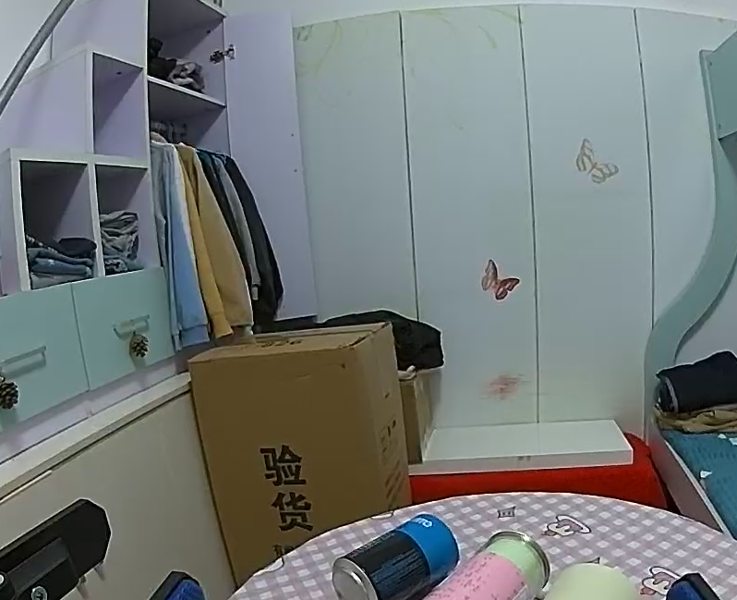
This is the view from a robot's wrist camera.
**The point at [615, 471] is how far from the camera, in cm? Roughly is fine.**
143 cm

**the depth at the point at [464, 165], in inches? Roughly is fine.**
71 in

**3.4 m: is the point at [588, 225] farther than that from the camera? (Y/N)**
N

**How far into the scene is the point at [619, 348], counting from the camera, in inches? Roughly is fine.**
69 in

